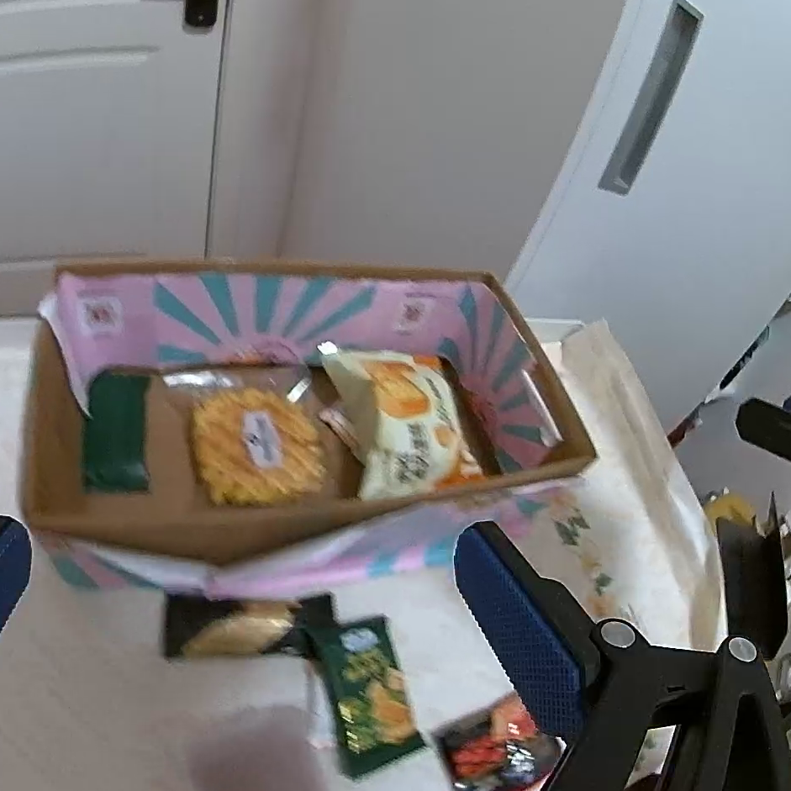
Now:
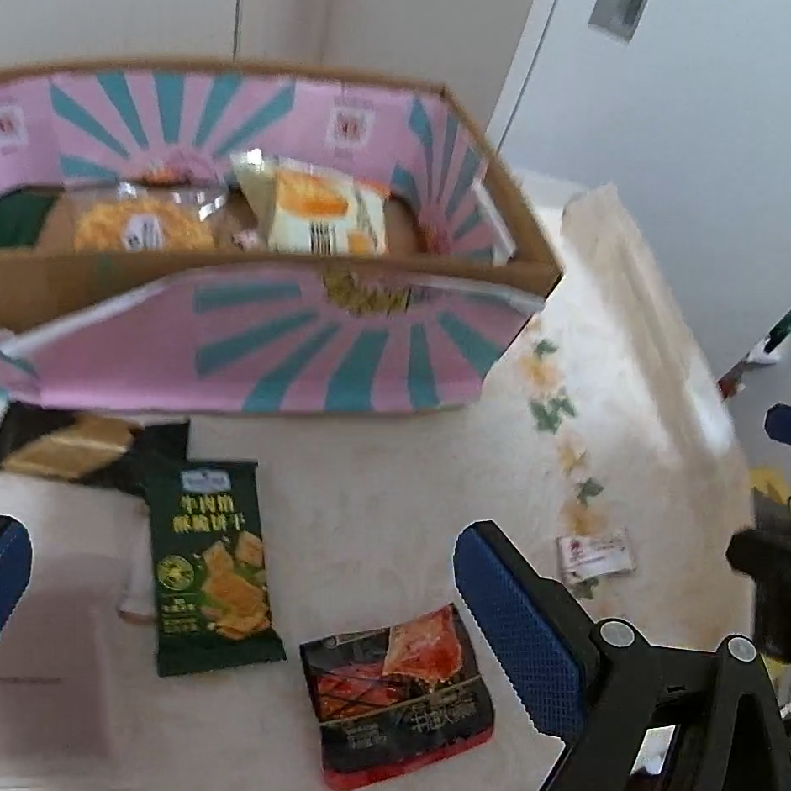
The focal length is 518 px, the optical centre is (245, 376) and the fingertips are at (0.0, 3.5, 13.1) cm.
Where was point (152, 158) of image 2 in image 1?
[242, 345]
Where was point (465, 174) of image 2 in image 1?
[512, 359]
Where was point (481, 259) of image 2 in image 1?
[529, 435]
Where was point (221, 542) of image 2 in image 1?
[376, 680]
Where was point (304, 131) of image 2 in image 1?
[378, 321]
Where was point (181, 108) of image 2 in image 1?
[275, 305]
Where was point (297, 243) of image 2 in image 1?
[402, 447]
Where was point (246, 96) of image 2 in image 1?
[334, 294]
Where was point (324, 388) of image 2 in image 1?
[423, 553]
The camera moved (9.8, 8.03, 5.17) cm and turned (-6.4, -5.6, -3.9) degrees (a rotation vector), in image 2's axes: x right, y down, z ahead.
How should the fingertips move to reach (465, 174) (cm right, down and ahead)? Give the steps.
In image 1: (512, 359)
Lens distortion: too large to triangulate
Depth ≈ 25.6 cm
Right of the camera ≈ 12.3 cm
Down from the camera ≈ -11.3 cm
From the fingertips = (right, down, depth) − fingertips = (12.3, -11.3, 25.6) − (0.0, 3.5, 13.1) = (12.3, -14.8, 12.5) cm
Between the fingers? no
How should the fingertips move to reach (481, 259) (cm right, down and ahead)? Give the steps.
In image 1: (529, 435)
Lens distortion: too large to triangulate
Depth ≈ 24.5 cm
Right of the camera ≈ 12.3 cm
Down from the camera ≈ -6.1 cm
From the fingertips = (right, down, depth) − fingertips = (12.3, -6.1, 24.5) − (0.0, 3.5, 13.1) = (12.3, -9.6, 11.4) cm
Between the fingers? no
